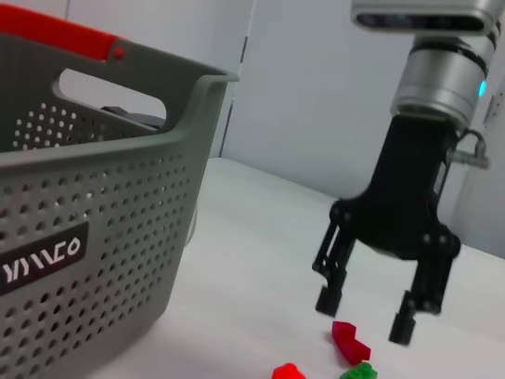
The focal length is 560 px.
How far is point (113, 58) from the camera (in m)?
0.464
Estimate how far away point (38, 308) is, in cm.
27.8
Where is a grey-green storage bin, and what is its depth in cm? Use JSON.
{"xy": [99, 186], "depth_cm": 29.0}
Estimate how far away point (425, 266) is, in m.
0.339
